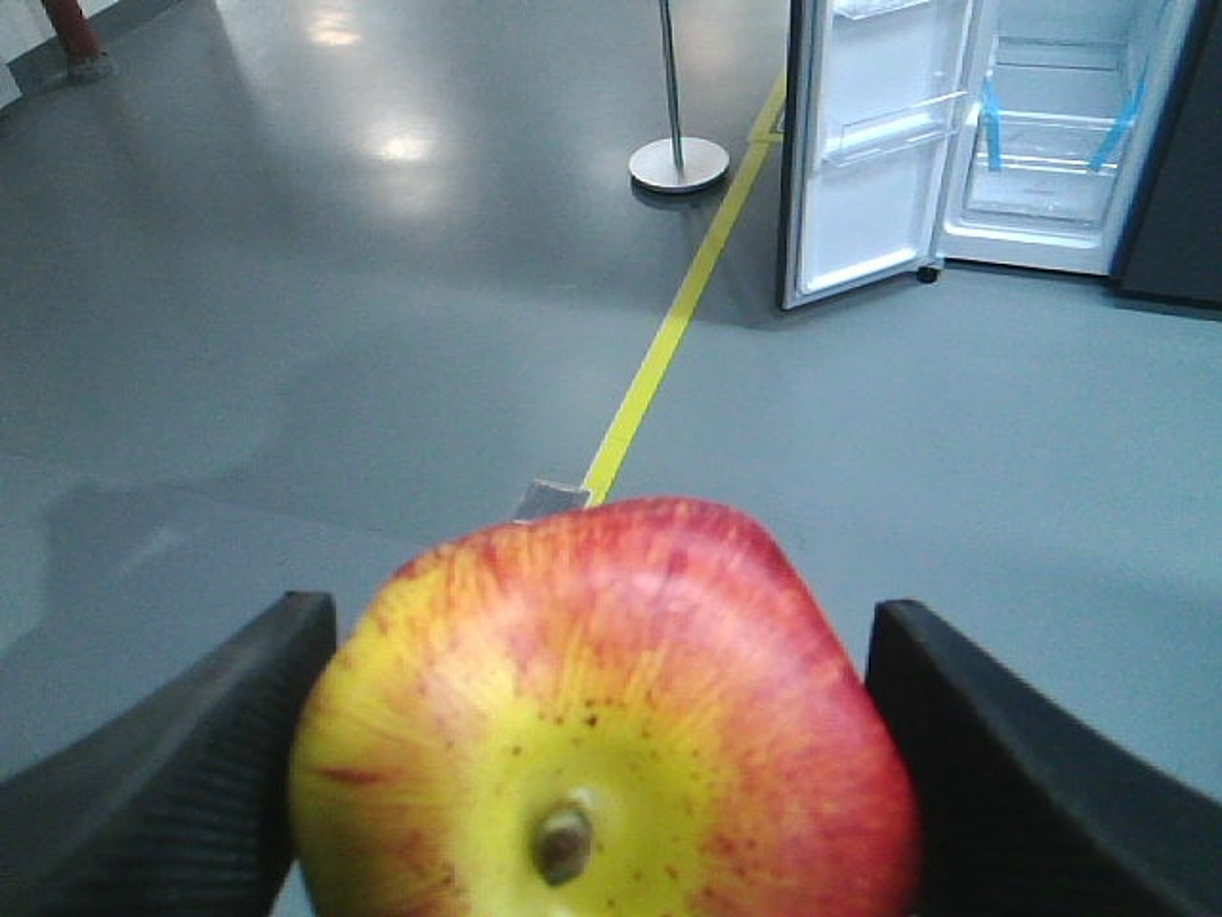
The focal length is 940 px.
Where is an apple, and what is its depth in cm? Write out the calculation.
Location: (600, 711)
Opposite edges: (306, 706), (873, 706)
Size in pixels = 873 - 306 = 567 px
True size ≈ 6.1 cm
Depth = focal length * true size / size in pixels = 940 * 6.1 / 567 = 10.1 cm
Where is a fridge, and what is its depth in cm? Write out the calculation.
Location: (961, 128)
Opposite edges: (783, 154), (1150, 154)
Size in pixels = 1150 - 783 = 367 px
True size ≈ 73.4 cm
Depth = focal length * true size / size in pixels = 940 * 73.4 / 367 = 188.0 cm
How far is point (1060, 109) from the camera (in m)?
2.18
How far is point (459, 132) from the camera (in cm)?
291.6
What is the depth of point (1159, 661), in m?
1.40
